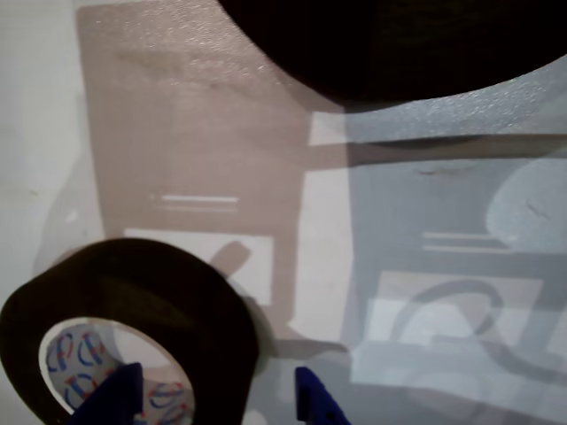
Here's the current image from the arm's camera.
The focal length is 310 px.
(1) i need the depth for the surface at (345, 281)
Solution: Close to 0.067 m.
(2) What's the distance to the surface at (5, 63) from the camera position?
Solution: About 0.059 m.
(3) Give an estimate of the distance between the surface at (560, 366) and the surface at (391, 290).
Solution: Estimated: 0.045 m.
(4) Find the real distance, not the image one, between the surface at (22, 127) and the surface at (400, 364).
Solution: Approximately 0.099 m.
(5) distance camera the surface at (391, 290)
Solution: Its depth is about 0.066 m.
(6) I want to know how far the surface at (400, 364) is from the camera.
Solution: That's 0.074 m.
